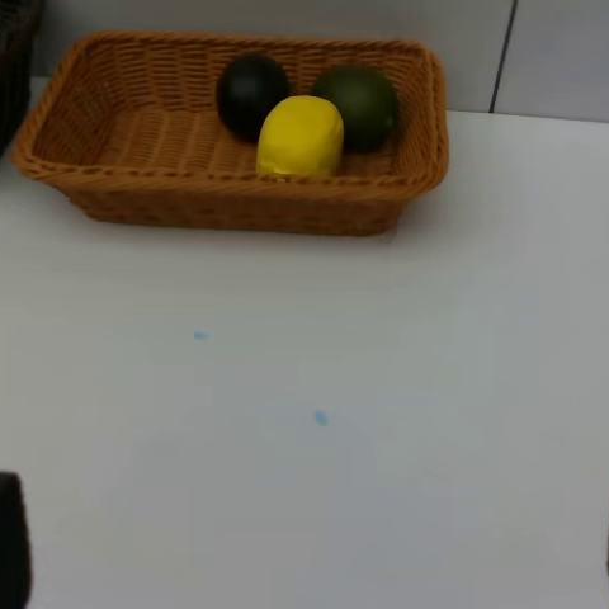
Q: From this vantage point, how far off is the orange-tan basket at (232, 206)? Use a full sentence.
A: The estimated depth of the orange-tan basket at (232, 206) from the camera is 517 millimetres.
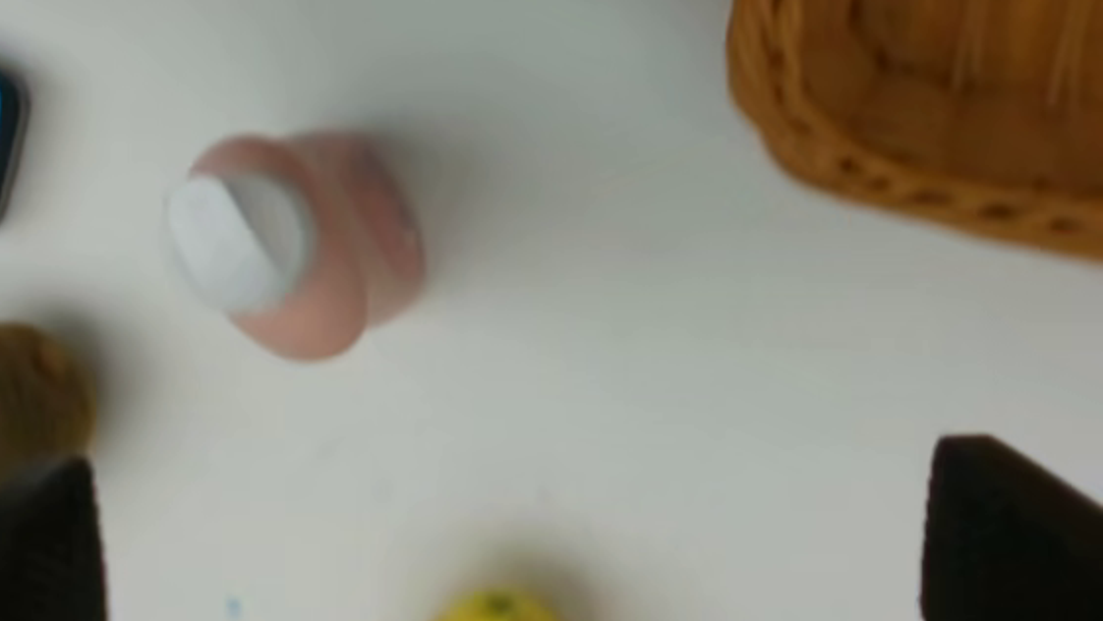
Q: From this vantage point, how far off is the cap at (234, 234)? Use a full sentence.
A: The estimated depth of the cap at (234, 234) from the camera is 225 millimetres.
